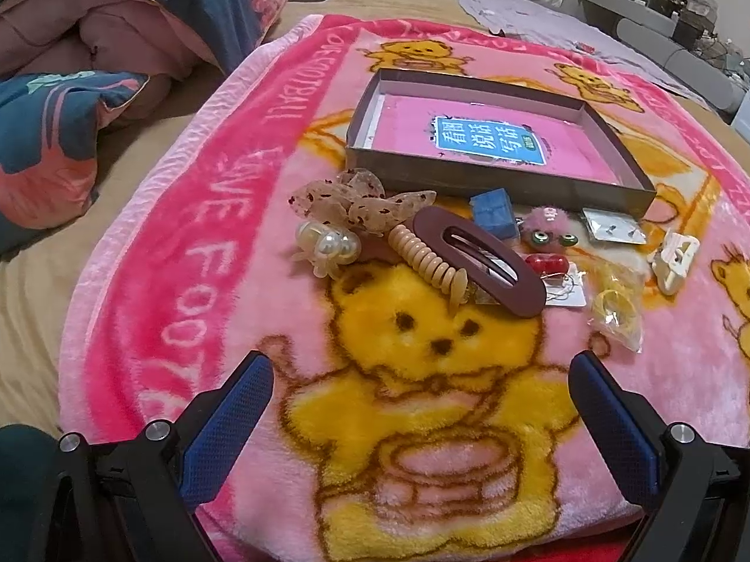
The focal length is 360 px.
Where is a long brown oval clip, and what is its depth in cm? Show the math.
Position in the image: (453, 236)
Endpoints: (420, 210), (544, 306)
Size in pixels = sqrt((544 - 420)^2 + (306 - 210)^2) = 157 px
True size ≈ 11.0 cm
Depth = focal length * true size / size in pixels = 360 * 11.0 / 157 = 25.2 cm
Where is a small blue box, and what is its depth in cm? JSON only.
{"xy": [492, 210], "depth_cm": 26.9}
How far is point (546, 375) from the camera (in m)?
0.202
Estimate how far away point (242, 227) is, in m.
0.263
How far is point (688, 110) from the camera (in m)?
0.718
